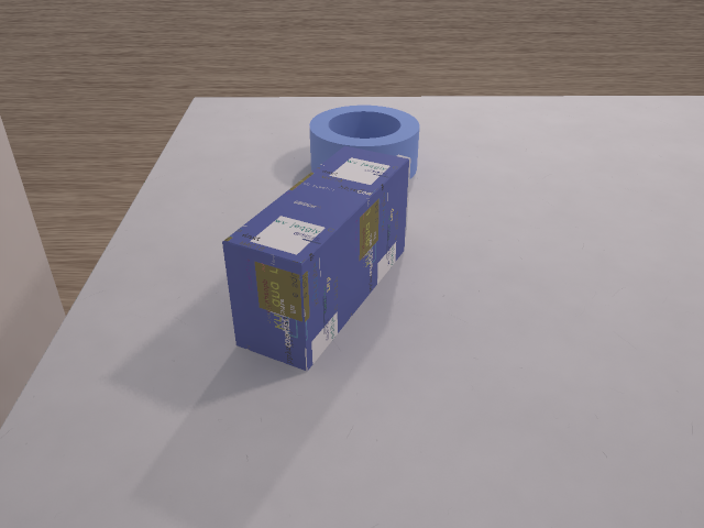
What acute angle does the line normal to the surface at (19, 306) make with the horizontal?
0 deg.
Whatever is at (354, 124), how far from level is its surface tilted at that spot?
90 deg.
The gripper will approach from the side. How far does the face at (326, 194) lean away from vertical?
90 deg.
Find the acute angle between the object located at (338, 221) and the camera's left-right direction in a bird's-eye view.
63 deg.
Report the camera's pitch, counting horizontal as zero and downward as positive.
34 deg.
